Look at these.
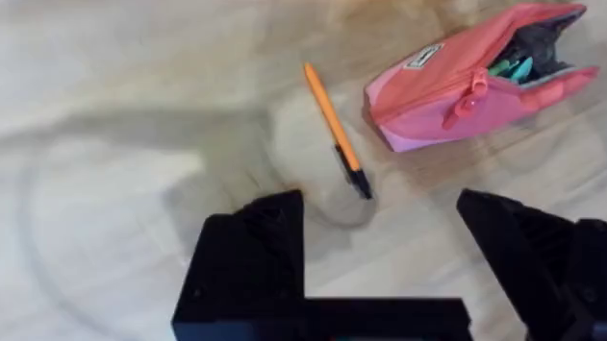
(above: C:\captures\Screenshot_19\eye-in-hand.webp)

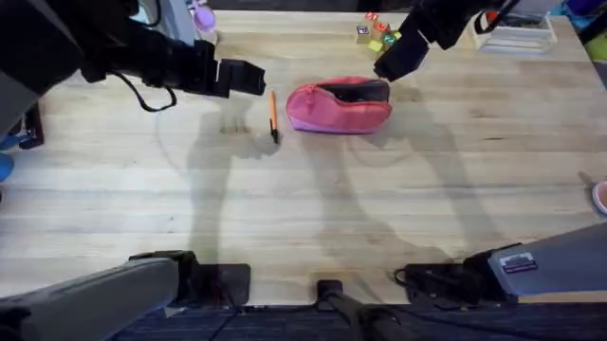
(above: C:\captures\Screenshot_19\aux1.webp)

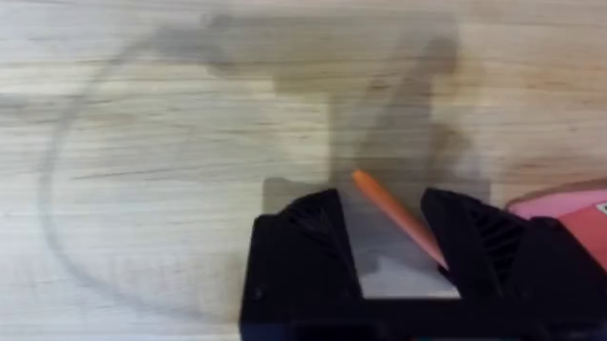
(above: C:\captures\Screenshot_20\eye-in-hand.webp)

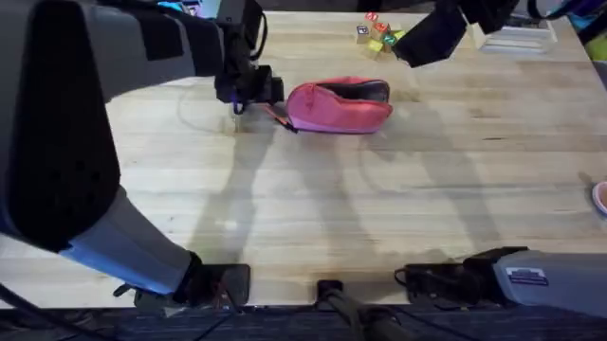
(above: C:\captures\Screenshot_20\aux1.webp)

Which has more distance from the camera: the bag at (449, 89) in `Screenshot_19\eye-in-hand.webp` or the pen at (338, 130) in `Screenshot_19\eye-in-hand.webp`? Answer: the pen
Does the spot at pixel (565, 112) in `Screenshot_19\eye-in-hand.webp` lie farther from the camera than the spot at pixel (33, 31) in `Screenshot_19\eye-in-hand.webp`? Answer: yes
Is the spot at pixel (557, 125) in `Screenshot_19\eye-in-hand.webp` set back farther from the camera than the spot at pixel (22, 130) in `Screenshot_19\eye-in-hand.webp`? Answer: yes
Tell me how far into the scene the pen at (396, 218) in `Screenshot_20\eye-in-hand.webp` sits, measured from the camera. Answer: 0.213 m
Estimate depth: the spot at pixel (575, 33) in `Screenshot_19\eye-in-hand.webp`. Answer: 0.452 m
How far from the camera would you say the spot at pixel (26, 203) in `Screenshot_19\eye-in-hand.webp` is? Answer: 0.264 m
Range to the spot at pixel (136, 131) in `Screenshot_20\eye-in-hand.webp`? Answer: 0.194 m
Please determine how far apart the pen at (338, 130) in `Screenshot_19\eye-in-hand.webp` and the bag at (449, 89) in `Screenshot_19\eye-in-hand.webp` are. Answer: 0.105 m
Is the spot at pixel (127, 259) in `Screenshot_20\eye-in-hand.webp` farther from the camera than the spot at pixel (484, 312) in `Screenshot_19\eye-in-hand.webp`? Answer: no
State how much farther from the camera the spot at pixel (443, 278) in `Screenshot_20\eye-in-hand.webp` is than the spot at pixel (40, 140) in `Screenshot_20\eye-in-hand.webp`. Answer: 0.032 m
